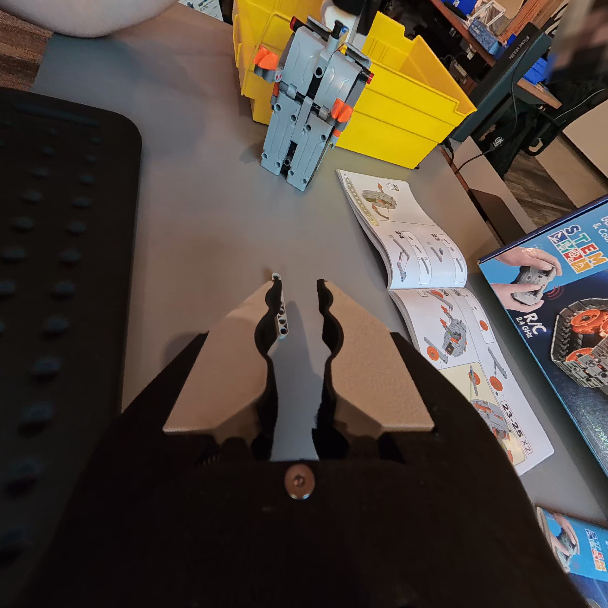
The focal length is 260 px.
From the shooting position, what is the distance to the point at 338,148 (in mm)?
363

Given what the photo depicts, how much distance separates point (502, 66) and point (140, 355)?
735 mm

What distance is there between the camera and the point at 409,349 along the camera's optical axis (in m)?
0.087

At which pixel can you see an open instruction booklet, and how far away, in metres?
(437, 296), 0.278 metres

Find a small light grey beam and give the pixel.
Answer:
(282, 315)

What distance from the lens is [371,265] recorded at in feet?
0.900

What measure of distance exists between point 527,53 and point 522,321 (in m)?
0.506

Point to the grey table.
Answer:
(204,204)

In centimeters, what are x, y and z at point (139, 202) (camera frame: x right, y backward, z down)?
(-13.2, -20.4, -8.1)

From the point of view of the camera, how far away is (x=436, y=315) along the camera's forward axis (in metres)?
0.259

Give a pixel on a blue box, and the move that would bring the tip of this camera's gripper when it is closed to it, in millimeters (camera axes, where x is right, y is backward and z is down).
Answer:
[566, 296], offset (267, -105, 5)

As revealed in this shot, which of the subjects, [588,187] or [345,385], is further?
[588,187]

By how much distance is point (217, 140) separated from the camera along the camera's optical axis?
273 millimetres

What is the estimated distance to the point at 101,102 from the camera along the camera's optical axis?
0.237 meters

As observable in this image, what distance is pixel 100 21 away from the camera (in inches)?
9.87

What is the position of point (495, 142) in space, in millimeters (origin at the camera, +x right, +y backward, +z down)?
(1557, -2078, -1312)

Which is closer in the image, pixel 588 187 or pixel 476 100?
pixel 476 100

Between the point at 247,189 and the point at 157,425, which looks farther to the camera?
the point at 247,189

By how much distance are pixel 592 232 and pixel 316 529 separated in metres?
0.367

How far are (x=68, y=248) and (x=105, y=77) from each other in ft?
0.742

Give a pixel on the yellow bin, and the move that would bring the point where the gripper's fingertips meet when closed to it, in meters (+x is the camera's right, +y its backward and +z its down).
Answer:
[395, 108], offset (0.115, -0.163, -0.229)

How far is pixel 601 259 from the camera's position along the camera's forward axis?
0.803 feet
